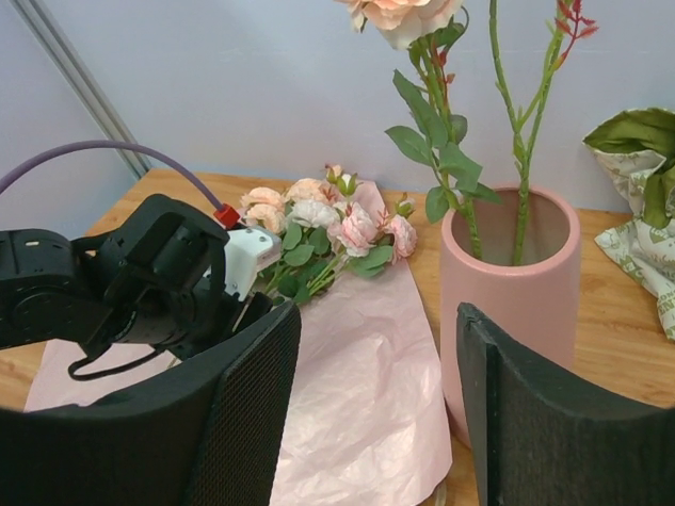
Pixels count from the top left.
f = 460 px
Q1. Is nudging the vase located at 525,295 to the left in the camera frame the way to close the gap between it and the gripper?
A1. Yes.

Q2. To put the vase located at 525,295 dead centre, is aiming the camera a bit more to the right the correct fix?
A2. Yes.

